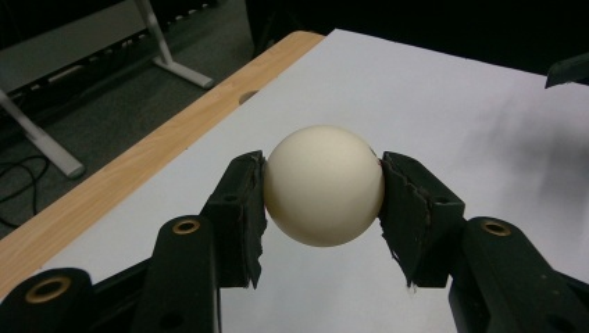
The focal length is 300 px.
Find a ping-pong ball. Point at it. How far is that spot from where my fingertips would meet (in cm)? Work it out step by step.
Where the fingertips would meet: at (322, 184), depth ~ 11.2 cm
Ping-pong ball: at (324, 179), depth ~ 9.1 cm
Forward = object depth - fingertip depth = 9.1 - 11.2 = -2.1 cm
Right of the fingertips ~ -0.1 cm
Down from the fingertips ~ -0.3 cm
Distance = sqrt(forward**2 + right**2 + down**2) = sqrt((-2.1)**2 + (-0.1)**2 + (-0.3)**2) = 2.1 cm
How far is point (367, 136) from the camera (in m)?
0.398
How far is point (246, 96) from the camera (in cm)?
50.8
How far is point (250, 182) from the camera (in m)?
0.088
